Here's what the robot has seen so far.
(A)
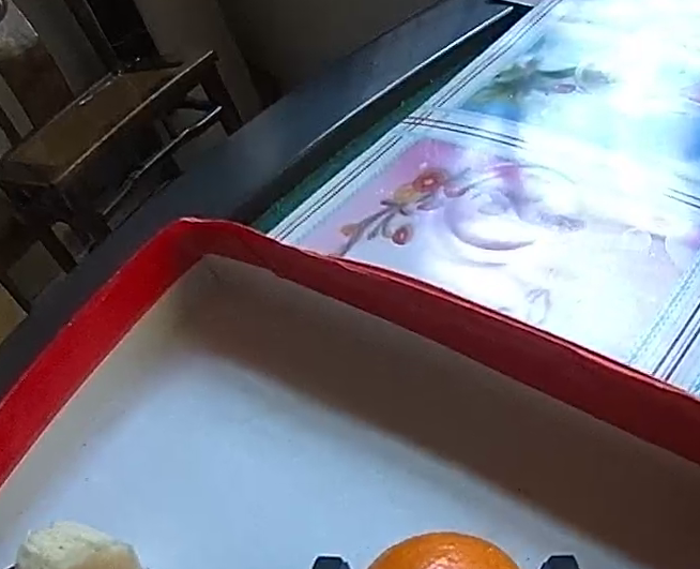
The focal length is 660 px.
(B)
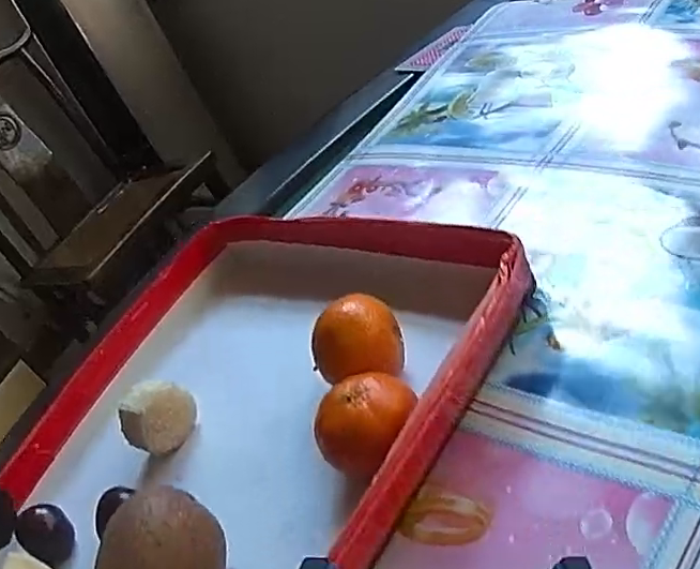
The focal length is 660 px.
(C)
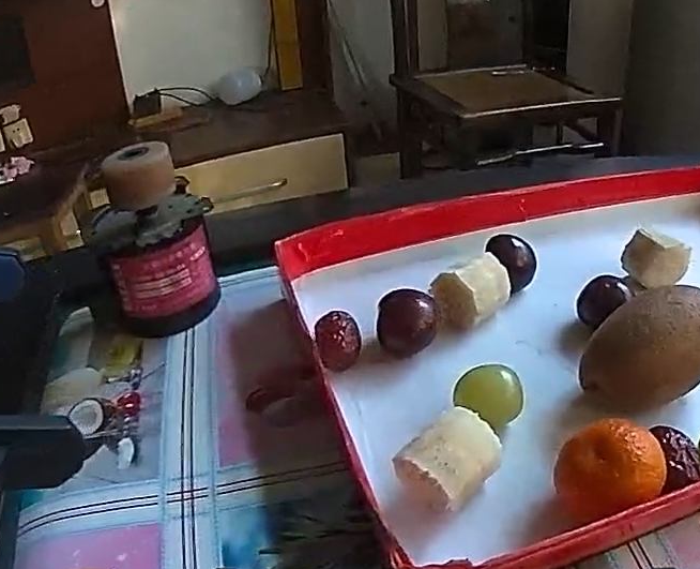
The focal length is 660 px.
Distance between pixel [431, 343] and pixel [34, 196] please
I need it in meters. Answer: 1.283
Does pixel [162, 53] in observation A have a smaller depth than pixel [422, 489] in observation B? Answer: No
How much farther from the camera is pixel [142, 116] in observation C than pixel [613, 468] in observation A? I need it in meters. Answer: 1.839
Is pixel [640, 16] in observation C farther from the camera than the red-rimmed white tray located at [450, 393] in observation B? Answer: Yes
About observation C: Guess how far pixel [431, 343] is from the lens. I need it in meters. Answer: 0.278
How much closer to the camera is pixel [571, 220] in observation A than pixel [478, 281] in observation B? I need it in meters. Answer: 0.059
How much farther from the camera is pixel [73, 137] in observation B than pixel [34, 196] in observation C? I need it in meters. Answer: 0.260
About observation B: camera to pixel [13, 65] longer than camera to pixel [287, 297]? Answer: Yes
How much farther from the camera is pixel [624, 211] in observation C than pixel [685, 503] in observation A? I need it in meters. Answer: 0.240
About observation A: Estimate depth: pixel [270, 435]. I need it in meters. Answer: 0.169
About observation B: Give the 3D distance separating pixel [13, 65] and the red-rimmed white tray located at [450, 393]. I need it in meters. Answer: 1.638
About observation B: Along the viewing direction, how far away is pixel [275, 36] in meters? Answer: 1.670
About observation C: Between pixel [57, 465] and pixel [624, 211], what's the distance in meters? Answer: 0.324
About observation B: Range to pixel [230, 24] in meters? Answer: 1.727
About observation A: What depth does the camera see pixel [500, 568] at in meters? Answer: 0.101
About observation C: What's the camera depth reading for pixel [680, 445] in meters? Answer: 0.193
